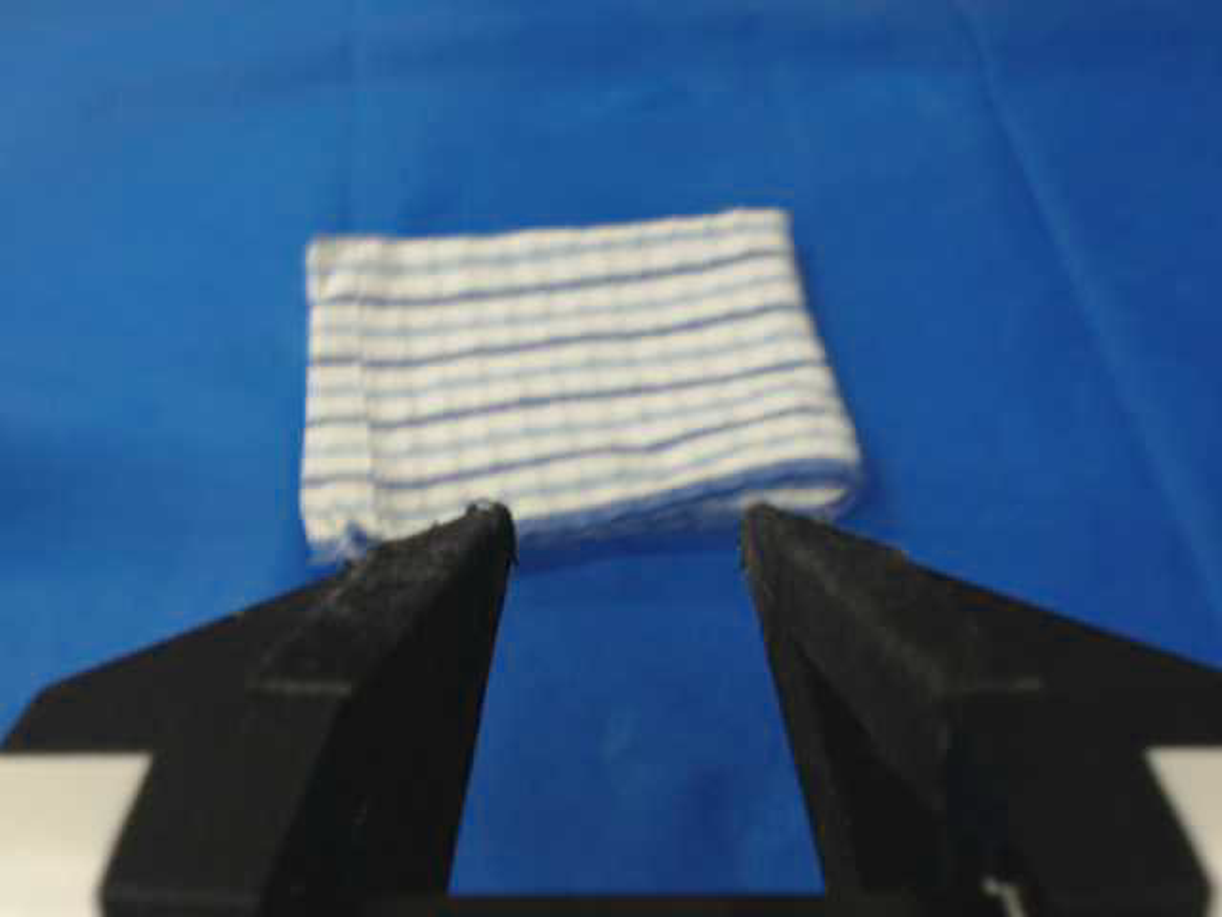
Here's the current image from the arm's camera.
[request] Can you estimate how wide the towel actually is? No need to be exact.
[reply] 18 centimeters
